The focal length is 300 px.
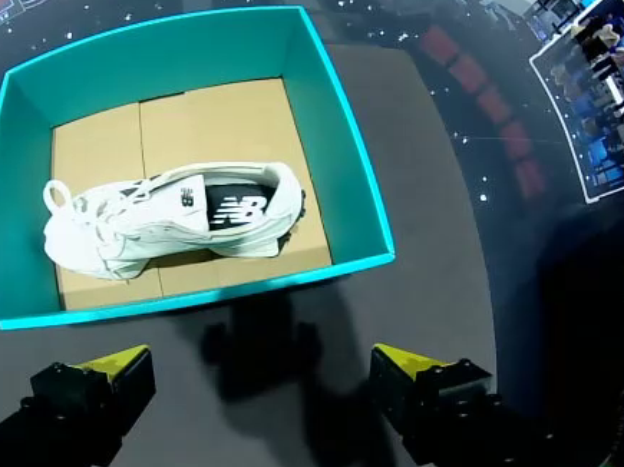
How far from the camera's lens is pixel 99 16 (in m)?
0.364

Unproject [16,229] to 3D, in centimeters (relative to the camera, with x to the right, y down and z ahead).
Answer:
(-30.7, -0.7, 20.7)

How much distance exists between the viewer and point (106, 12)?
1.212 feet

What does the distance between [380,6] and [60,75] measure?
0.647 meters

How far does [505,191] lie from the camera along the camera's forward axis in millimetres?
517

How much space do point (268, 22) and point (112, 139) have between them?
9.99 inches

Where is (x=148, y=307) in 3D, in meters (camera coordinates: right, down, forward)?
(-0.117, 0.054, 0.193)

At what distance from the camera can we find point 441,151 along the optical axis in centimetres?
48.0

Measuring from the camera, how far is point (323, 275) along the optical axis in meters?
0.231

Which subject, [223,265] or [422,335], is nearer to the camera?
[223,265]

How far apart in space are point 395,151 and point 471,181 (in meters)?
0.166

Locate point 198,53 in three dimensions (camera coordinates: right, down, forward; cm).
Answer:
(-13.0, -22.5, 31.0)

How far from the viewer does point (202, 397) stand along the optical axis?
0.310m

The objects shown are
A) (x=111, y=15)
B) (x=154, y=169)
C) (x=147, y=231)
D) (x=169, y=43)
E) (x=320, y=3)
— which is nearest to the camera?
(x=147, y=231)

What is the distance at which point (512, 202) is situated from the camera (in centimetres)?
51.8

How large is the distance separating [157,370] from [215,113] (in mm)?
341

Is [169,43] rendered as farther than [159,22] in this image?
Yes

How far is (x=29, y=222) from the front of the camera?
0.773 feet

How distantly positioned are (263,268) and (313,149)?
156mm

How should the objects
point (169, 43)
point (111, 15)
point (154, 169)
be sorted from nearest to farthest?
point (169, 43)
point (154, 169)
point (111, 15)

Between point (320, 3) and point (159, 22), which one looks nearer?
point (159, 22)

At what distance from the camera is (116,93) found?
312mm

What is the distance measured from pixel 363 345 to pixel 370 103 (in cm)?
36.5
